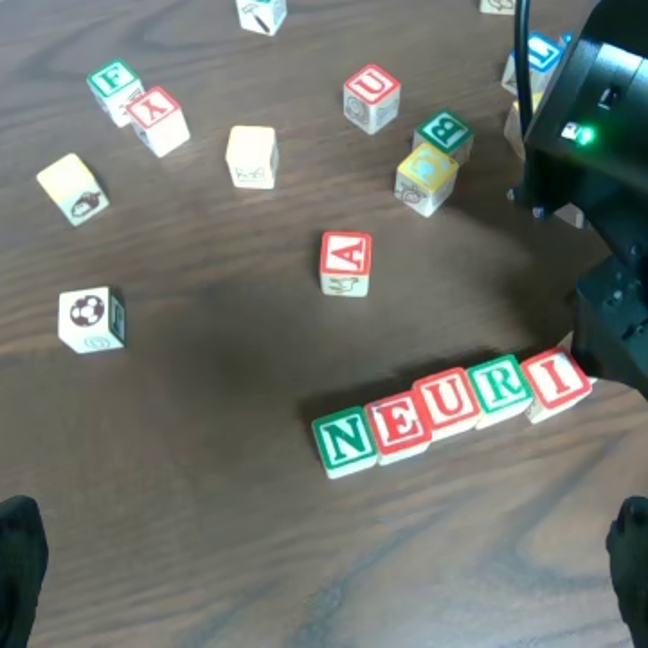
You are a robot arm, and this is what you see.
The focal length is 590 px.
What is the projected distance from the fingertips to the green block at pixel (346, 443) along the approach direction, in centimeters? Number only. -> 18.4
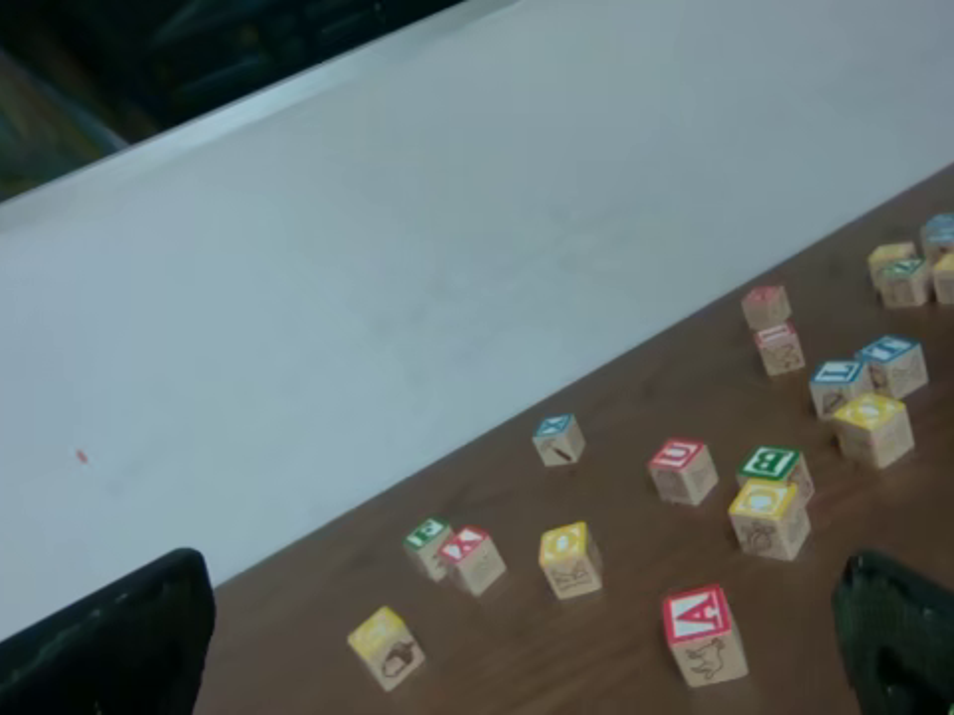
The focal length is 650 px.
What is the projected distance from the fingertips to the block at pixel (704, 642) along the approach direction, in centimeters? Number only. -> 13.5
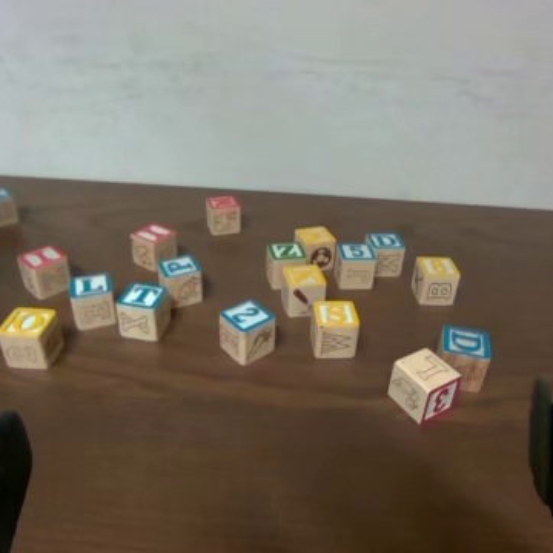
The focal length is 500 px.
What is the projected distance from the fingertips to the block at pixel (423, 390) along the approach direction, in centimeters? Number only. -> 16.7
